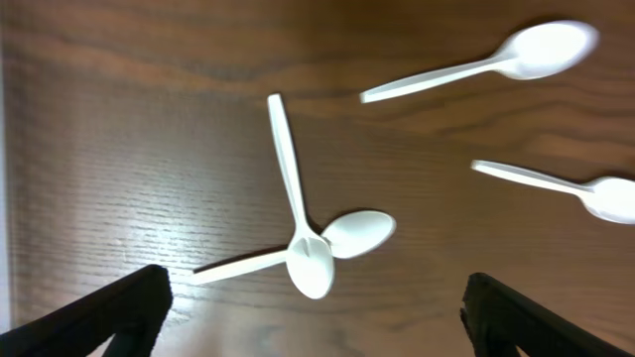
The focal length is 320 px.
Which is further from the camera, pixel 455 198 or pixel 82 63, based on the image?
pixel 455 198

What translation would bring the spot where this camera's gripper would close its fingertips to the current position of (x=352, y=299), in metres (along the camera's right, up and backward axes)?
(0.033, -0.072, -0.185)

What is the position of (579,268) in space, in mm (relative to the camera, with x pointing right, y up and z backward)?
(250, -86, -301)

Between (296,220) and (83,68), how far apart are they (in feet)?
0.593

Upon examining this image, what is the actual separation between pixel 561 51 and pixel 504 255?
0.172 meters

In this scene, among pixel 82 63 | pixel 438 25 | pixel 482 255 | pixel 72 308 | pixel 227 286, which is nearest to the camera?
pixel 72 308

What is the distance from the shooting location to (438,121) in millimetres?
250

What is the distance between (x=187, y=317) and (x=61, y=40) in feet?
0.728

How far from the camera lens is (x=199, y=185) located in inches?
9.49

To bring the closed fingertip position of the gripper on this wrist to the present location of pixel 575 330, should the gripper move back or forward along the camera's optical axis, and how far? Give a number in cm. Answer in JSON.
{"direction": "back", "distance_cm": 3.0}

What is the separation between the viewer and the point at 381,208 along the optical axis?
0.861 ft

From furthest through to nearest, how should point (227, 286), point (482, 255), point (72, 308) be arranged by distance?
point (482, 255) > point (227, 286) > point (72, 308)

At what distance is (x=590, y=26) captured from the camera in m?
0.247

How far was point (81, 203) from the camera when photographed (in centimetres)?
23.4

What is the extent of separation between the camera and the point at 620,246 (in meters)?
0.300

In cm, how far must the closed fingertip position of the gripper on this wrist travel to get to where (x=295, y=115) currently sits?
16.3

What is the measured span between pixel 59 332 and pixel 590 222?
1.239ft

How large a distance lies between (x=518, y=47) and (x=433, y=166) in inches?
4.18

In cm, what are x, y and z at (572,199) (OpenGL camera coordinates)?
(22.9, -2.0, -28.2)

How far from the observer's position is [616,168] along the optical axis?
0.280 m

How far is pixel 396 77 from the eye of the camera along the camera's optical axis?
0.783 feet

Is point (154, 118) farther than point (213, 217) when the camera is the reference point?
No

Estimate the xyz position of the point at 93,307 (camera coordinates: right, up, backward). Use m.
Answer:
(-0.048, -0.028, -0.069)

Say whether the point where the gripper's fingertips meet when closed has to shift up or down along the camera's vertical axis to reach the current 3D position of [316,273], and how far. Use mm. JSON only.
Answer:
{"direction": "down", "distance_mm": 44}

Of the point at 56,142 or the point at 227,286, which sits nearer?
the point at 56,142

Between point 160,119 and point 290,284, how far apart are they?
16.3cm

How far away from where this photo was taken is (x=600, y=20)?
24.7 centimetres
